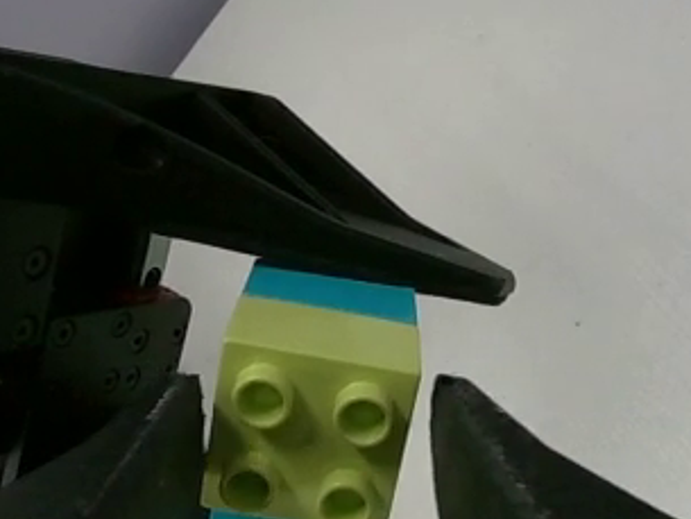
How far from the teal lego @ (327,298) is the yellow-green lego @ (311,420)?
2.7cm
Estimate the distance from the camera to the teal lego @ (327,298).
16.2cm
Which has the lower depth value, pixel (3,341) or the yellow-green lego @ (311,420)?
the yellow-green lego @ (311,420)
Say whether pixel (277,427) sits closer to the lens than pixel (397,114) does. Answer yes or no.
yes
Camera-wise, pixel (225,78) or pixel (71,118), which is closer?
pixel (71,118)
